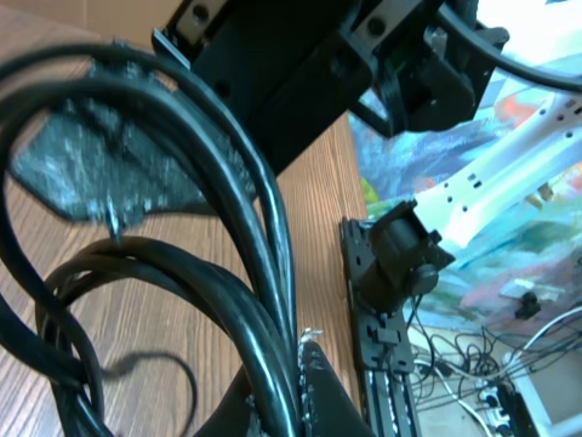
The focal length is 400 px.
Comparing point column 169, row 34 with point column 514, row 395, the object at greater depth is point column 514, row 395.
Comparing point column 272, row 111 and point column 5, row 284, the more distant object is point column 5, row 284.
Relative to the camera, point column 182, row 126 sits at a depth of 0.09 meters.
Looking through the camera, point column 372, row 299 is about 0.49 meters away.
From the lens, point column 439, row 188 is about 0.42 meters away.
